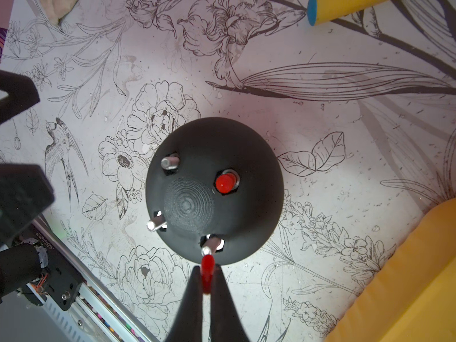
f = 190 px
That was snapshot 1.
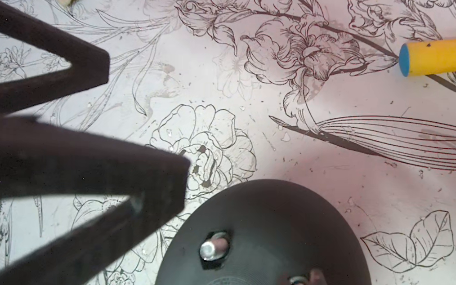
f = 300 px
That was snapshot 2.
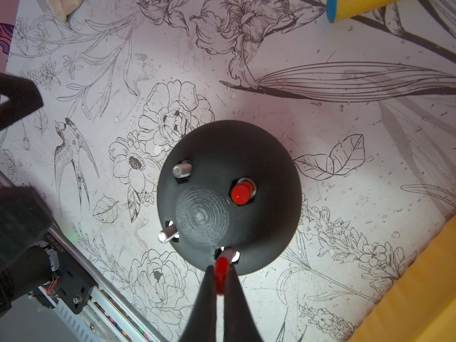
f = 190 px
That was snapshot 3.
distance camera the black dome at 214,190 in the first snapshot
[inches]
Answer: 4.6 inches
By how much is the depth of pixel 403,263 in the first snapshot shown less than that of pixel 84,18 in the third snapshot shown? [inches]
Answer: 3.3 inches
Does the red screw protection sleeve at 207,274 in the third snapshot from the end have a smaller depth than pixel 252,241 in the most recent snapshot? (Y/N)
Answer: Y
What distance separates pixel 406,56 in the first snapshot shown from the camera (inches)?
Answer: 7.6 inches
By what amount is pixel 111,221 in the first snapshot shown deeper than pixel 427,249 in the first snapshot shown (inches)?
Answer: 4.3 inches
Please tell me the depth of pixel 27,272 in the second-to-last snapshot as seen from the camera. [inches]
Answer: 2.9 inches
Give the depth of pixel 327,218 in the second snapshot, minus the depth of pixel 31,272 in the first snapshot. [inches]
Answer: -5.2 inches
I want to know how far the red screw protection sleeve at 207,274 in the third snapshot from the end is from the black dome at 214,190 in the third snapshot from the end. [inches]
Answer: 1.7 inches
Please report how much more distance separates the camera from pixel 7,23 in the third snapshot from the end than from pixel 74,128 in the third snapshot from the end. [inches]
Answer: 2.1 inches
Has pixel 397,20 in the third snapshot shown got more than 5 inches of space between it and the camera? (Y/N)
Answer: Y
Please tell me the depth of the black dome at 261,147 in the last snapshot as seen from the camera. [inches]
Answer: 5.0 inches
